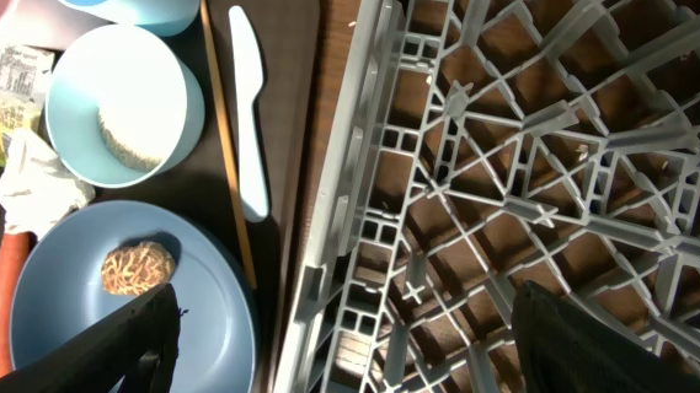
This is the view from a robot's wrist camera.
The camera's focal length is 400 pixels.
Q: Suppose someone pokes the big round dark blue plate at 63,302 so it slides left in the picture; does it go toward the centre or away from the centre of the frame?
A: away from the centre
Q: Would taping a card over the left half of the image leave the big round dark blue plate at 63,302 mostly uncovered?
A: no
